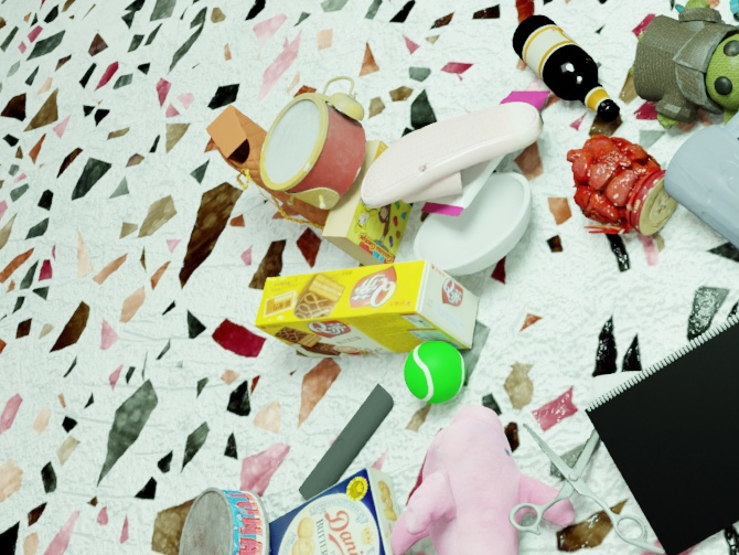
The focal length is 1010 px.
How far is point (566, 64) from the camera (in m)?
1.124
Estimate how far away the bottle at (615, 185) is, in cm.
103.4
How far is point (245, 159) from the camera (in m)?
1.230
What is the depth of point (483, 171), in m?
1.162
